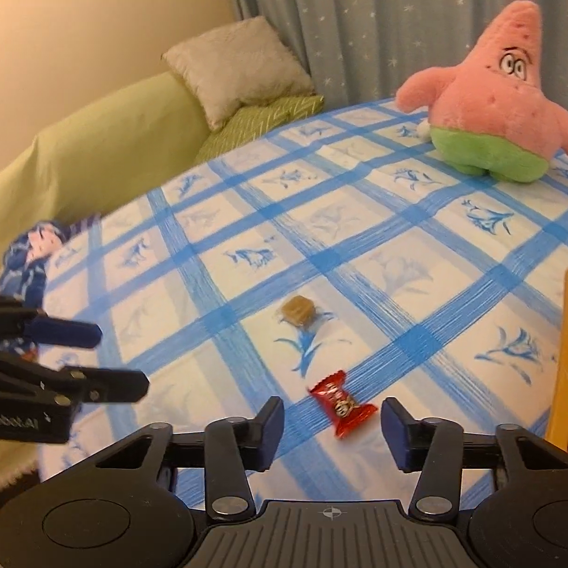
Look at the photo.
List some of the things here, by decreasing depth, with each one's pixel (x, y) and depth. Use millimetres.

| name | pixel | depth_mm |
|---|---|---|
| beige pillow | [228, 68] | 926 |
| green striped pillow | [248, 123] | 910 |
| small brown cube | [299, 311] | 269 |
| red wrapped candy | [344, 412] | 209 |

